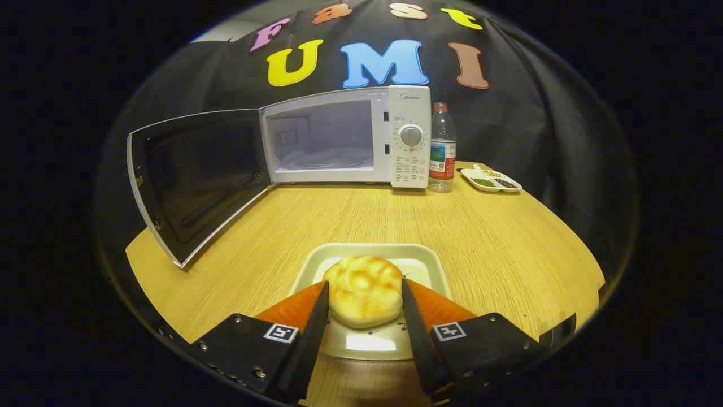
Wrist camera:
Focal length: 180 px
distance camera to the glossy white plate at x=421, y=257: 0.205 meters
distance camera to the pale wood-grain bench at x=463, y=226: 0.259 meters
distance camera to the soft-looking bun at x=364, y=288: 0.127 meters
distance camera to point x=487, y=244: 0.217 meters
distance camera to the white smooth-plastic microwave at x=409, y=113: 0.275 meters
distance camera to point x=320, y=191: 0.400 meters
